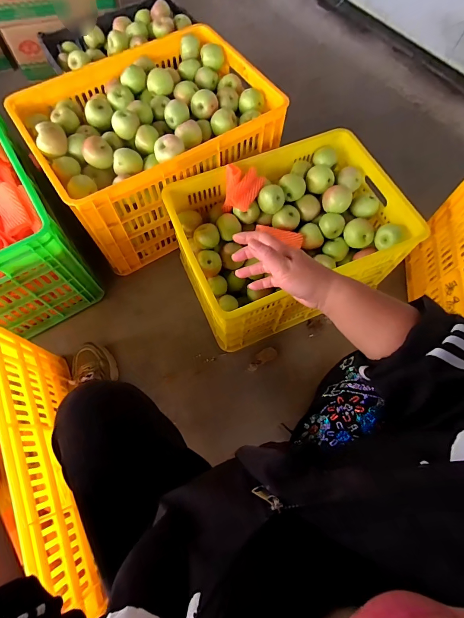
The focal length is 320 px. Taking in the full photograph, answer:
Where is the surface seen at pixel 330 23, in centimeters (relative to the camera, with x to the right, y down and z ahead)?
(41.4, -120.0, 132.8)

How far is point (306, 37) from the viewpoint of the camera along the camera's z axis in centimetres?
125.2

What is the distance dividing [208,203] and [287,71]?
3.071 ft

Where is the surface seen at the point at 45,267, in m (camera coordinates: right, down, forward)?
(-0.426, -0.095, 0.723)

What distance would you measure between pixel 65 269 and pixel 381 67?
1.50 meters

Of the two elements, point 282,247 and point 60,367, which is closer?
point 282,247

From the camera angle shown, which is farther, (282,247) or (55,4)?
(55,4)

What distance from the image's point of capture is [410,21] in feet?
3.88

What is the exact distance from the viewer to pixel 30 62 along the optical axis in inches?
46.62

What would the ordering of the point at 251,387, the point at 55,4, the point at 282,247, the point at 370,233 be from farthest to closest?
1. the point at 55,4
2. the point at 251,387
3. the point at 370,233
4. the point at 282,247

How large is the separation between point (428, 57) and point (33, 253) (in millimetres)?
1541

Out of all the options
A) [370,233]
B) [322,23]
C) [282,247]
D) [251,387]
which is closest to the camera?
[282,247]

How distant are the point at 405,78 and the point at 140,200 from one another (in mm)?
1270

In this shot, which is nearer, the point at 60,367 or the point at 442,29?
the point at 60,367

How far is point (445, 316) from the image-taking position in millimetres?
366

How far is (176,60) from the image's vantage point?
0.91m

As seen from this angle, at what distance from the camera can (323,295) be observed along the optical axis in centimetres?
39.1

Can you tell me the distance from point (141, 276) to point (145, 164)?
1.102ft

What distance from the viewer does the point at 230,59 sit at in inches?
34.19

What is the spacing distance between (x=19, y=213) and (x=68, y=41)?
0.67m

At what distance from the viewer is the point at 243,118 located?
0.80 m

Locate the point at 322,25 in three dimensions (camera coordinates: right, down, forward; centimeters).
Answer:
(38.5, -120.6, 134.5)

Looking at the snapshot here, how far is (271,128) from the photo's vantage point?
0.82 m
